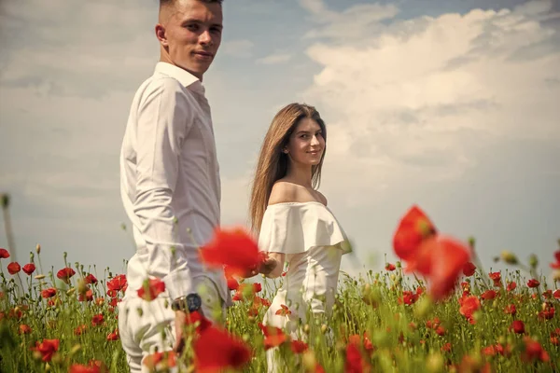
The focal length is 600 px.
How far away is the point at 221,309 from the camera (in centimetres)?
208

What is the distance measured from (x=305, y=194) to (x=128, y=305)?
1.79 meters

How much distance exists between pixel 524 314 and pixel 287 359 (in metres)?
2.47

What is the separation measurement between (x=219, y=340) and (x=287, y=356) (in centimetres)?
79

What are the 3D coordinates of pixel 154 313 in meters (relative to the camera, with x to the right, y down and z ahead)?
(-0.41, 0.42, 1.98)

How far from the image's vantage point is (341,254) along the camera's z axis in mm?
3604

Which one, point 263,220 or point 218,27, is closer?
point 218,27

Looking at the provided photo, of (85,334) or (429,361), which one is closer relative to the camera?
(429,361)

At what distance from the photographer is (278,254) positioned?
11.0 ft

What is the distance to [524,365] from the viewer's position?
2869 millimetres

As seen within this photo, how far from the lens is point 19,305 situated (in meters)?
4.38

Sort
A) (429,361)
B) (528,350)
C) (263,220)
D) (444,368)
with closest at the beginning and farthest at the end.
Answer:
(429,361)
(528,350)
(444,368)
(263,220)

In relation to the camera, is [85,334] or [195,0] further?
[85,334]

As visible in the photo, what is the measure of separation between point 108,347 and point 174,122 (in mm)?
2586

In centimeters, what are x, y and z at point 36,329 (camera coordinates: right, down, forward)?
(-165, 97, 407)

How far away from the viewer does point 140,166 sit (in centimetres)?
202

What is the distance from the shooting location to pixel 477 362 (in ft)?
5.63

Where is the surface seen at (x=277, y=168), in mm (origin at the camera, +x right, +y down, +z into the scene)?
(-15, -120, 3969)

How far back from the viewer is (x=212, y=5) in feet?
7.82

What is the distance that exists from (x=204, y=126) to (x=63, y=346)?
222 cm

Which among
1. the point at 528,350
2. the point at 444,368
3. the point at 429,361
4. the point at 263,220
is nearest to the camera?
the point at 429,361

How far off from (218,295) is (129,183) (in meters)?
0.53

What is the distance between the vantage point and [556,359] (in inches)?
128
